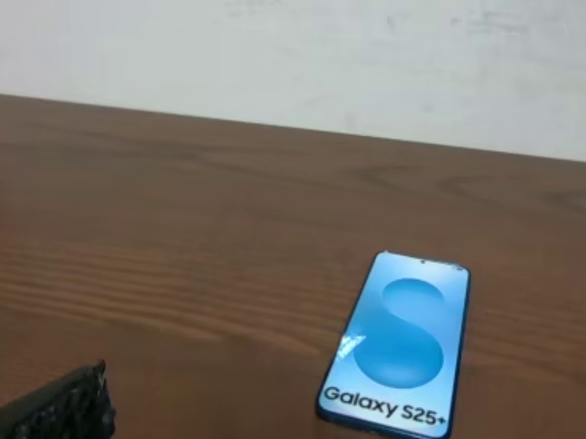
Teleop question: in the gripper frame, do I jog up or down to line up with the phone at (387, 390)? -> down
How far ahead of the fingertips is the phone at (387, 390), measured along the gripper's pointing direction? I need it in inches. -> 5.8 in
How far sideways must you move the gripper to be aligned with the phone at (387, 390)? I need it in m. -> 0.013 m to the right
